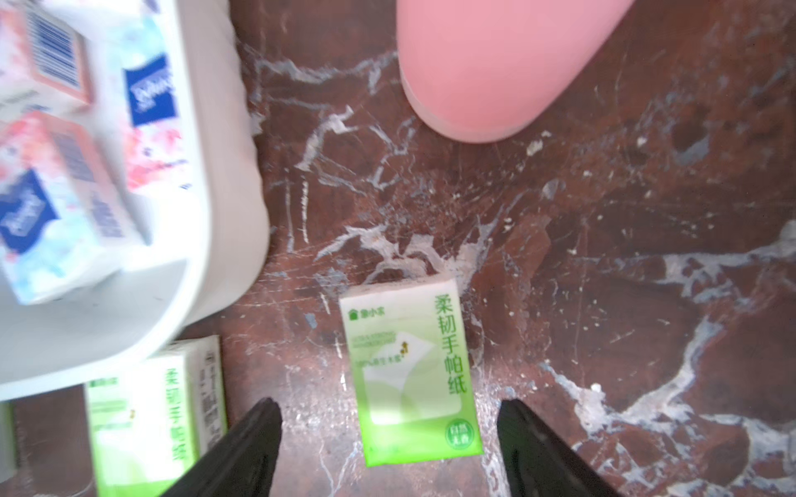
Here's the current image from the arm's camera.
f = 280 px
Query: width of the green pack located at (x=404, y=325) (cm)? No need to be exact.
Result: 5 centimeters
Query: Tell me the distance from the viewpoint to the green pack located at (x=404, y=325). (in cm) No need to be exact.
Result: 12 centimeters
